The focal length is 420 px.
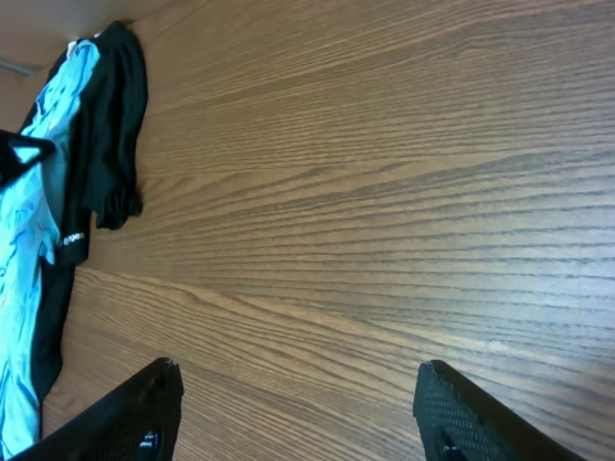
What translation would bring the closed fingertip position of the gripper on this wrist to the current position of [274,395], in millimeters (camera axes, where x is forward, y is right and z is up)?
(246, -24, -101)

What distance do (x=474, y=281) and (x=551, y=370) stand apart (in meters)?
0.064

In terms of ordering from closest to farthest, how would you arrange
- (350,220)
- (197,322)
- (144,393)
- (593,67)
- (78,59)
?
(144,393) → (593,67) → (350,220) → (197,322) → (78,59)

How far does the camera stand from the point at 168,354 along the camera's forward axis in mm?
427

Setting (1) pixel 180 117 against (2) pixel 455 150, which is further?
(1) pixel 180 117

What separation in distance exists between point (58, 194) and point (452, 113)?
0.535 metres

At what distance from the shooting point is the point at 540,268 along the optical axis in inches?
9.74

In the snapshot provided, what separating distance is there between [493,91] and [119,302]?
0.452 meters

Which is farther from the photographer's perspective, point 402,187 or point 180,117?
point 180,117

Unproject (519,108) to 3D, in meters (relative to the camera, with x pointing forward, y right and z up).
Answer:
(0.271, 0.138, 0.080)

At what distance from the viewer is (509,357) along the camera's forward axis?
0.248 metres

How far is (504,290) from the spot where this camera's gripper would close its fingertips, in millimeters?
203

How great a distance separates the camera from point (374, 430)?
28.6 centimetres

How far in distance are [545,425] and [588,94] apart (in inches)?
7.64

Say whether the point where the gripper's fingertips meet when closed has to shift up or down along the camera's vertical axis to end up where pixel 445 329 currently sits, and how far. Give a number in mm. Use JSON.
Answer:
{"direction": "down", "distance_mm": 30}

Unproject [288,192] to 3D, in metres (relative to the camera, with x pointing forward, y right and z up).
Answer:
(0.373, -0.017, 0.034)

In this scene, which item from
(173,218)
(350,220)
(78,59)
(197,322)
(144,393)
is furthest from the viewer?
(78,59)

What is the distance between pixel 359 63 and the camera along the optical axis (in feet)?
1.164

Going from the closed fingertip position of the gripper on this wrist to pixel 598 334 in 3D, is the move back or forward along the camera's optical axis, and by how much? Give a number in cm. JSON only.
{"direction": "forward", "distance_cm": 13.0}

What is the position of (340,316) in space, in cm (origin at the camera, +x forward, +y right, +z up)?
(31.9, 2.5, -6.6)

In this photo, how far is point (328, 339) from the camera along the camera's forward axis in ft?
1.055

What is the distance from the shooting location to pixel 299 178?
1.211ft

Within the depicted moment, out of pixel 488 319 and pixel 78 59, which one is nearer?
pixel 488 319

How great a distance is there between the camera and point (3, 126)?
2.821 ft

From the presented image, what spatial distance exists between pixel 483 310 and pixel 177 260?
12.34 inches

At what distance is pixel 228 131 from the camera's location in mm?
439

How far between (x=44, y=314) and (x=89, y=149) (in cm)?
23.9
